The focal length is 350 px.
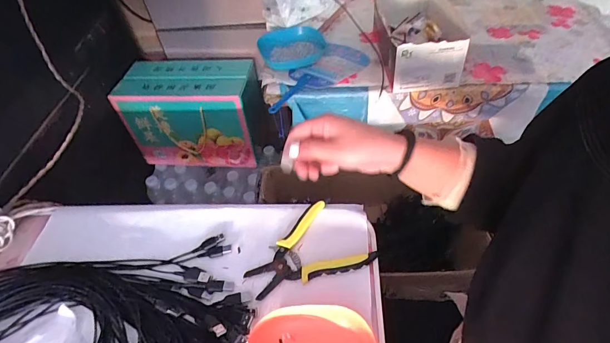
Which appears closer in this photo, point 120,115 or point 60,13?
point 60,13

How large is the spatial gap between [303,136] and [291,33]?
435 mm

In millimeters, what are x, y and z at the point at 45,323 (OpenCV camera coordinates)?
(-324, 190, 440)

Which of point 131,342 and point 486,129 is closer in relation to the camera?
point 131,342

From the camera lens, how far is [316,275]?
0.445m

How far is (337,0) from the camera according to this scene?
789mm

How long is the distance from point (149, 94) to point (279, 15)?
347mm

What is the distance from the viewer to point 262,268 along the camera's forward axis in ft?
1.509

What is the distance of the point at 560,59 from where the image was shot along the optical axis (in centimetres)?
67.0

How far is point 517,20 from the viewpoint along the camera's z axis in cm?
78.1

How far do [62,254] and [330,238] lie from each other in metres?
0.384

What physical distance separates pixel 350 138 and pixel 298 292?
20.2 centimetres

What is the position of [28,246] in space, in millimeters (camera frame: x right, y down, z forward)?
(-417, 113, 531)

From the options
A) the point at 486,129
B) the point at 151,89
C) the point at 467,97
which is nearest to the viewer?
the point at 467,97

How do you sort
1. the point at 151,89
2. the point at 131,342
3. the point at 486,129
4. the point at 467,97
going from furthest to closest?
the point at 151,89
the point at 486,129
the point at 467,97
the point at 131,342

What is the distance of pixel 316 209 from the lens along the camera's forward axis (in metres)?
0.512

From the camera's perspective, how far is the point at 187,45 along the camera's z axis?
2.820ft

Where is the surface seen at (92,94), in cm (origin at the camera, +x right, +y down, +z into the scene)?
(-48.9, -17.7, 80.9)

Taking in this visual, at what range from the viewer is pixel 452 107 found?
2.197ft

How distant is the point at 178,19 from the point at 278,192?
566 mm

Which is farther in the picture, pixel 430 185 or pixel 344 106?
pixel 344 106

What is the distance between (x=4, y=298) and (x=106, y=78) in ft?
1.791

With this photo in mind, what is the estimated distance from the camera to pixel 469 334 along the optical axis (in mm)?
288
